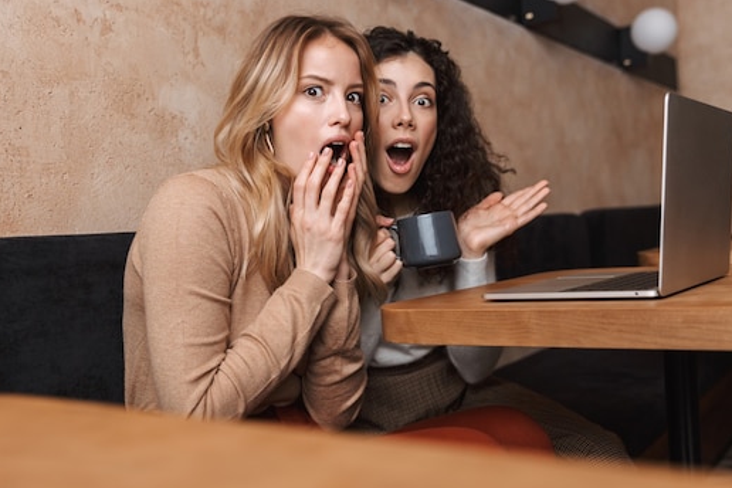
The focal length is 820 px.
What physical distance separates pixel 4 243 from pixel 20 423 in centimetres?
87

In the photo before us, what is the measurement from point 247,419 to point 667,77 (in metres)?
4.28

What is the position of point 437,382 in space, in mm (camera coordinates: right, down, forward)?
(139, 268, 1589)

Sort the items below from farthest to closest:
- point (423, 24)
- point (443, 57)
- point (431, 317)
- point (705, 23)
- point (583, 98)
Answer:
1. point (705, 23)
2. point (583, 98)
3. point (423, 24)
4. point (443, 57)
5. point (431, 317)

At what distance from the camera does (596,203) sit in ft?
12.4

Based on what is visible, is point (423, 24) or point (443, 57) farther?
point (423, 24)

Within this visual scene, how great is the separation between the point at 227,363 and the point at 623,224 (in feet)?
8.43

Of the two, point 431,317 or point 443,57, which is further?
point 443,57

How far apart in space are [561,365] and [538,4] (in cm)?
139

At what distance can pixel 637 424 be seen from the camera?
1882mm

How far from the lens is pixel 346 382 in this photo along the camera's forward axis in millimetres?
1270

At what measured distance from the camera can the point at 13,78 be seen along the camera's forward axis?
4.38 ft

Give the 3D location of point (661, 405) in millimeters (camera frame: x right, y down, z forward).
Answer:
(747, 407, 2058)

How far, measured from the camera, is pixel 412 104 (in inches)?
69.1

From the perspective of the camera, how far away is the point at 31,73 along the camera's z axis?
136 centimetres

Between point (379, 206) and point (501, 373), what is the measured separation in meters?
0.97

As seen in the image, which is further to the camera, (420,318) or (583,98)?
(583,98)

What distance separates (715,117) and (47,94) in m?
1.07

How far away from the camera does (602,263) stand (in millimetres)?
3122

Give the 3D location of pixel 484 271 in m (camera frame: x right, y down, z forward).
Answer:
(0.24, 0.06, 1.64)

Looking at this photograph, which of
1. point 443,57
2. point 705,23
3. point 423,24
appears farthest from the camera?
point 705,23

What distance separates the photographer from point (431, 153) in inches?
74.0

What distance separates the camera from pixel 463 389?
1.66 meters
